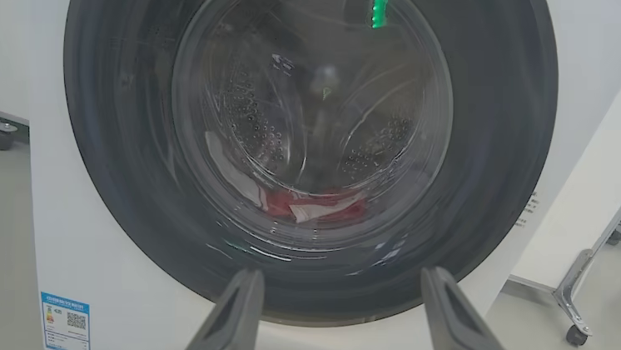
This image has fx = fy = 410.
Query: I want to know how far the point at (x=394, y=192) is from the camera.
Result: About 0.463 m
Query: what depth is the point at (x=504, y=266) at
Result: About 0.458 m
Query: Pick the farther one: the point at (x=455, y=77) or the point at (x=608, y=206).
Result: The point at (x=608, y=206)
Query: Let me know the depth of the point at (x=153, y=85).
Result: About 0.414 m
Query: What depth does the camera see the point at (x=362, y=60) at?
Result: About 0.433 m
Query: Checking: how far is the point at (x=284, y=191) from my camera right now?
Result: About 0.507 m
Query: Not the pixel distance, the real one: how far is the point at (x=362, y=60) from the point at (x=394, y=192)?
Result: About 0.148 m
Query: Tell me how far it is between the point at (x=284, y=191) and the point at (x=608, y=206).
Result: About 0.938 m
